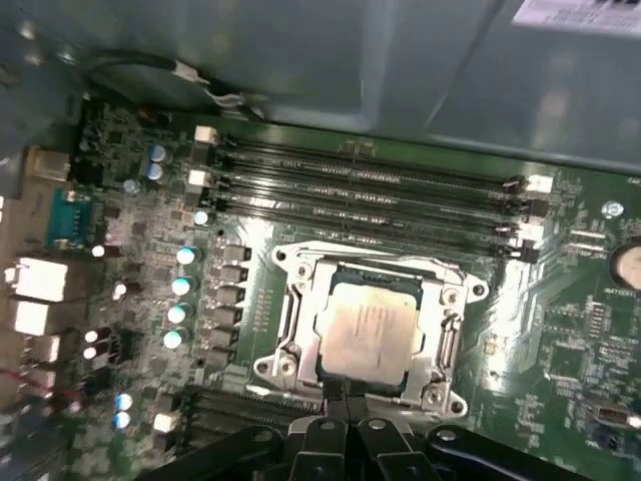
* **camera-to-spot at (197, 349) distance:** 0.20 metres
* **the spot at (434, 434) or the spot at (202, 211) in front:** The spot at (434, 434)
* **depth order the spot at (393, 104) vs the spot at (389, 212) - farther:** The spot at (389, 212)
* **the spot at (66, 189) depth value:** 0.20 metres
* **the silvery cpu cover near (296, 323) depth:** 0.19 metres
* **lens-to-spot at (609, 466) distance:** 0.18 metres
